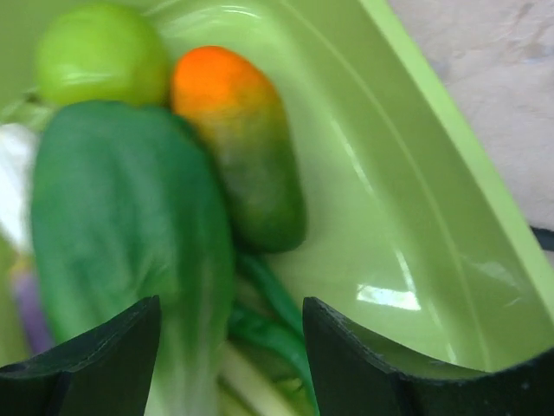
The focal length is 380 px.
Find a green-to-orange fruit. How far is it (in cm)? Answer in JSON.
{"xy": [227, 100], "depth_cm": 19.3}
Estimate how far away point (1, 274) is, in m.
0.246
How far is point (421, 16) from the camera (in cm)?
23.3
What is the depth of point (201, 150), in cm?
17.7
